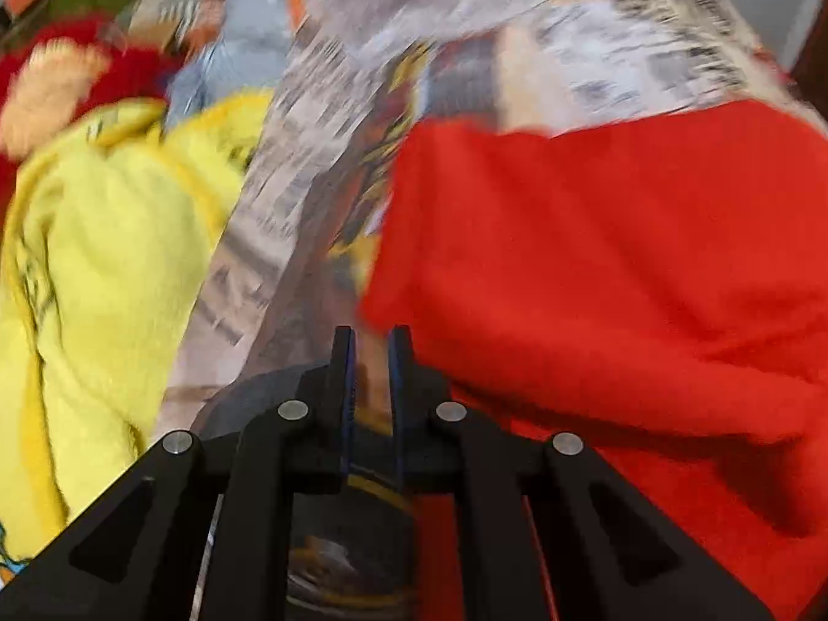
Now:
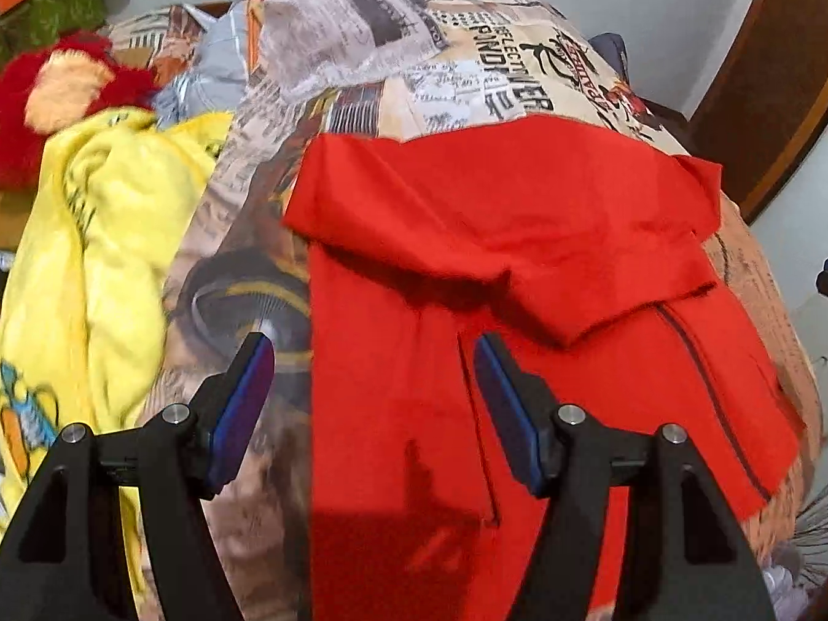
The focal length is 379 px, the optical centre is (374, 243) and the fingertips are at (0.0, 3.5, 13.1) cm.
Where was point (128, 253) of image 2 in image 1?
[87, 392]
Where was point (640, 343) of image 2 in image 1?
out of view
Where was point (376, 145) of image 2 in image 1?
[514, 145]
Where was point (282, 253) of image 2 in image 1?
[365, 392]
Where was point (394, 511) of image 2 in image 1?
out of view
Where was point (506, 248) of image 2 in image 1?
[748, 357]
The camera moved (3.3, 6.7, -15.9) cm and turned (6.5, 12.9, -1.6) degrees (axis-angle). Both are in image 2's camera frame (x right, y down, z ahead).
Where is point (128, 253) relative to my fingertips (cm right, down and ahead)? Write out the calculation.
Match in image 1: (87, 392)
Lens distortion: too large to triangulate
Estimated depth ~ 24.2 cm
Right of the camera ~ -18.6 cm
Down from the camera ~ 0.7 cm
Offset = (right, down, depth) - fingertips = (-18.6, 0.7, 24.2) - (0.0, 3.5, 13.1) = (-18.6, -2.8, 11.1) cm
Is that point where the fingertips would close? no
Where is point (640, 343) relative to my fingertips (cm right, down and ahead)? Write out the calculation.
Match in image 1: out of view, so can't triangulate
Estimated depth ~ 21.2 cm
Right of the camera ~ 18.8 cm
Down from the camera ~ 7.0 cm
Offset = (right, down, depth) - fingertips = (18.8, 7.0, 21.2) - (0.0, 3.5, 13.1) = (18.8, 3.5, 8.1) cm
Is that point where the fingertips would close? no
